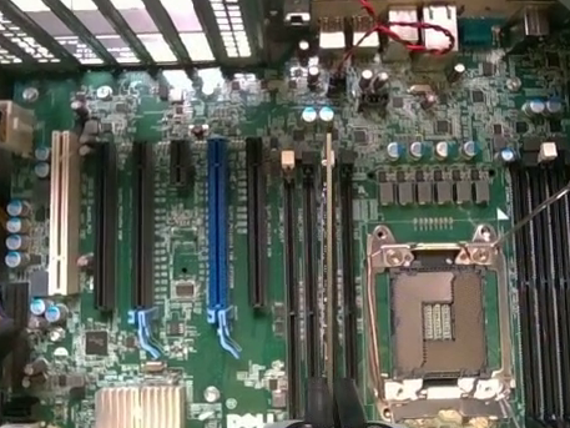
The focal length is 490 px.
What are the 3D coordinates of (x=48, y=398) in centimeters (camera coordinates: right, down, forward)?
(-12.6, 9.8, 26.1)

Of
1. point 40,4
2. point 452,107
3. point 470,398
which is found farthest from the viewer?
point 452,107

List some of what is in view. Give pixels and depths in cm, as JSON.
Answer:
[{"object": "CPU socket", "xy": [437, 323], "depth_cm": 26.0}]

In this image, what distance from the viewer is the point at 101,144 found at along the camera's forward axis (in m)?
0.264

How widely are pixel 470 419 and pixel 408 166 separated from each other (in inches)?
5.43

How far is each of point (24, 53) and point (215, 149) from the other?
0.357 feet

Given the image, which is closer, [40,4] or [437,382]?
[40,4]

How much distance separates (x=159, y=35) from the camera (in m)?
0.239

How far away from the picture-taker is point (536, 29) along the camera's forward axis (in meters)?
0.248

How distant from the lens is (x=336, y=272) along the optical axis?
0.263 meters

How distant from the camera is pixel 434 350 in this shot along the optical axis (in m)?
0.258

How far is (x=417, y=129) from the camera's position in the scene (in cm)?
27.1

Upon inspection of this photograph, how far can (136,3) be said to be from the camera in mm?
207

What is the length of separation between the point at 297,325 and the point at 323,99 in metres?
0.124

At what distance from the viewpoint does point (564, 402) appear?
10.02 inches

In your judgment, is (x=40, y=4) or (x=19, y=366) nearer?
(x=40, y=4)

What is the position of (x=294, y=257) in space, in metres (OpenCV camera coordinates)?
(0.006, 0.023, 0.265)

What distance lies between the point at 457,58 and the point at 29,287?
267 mm
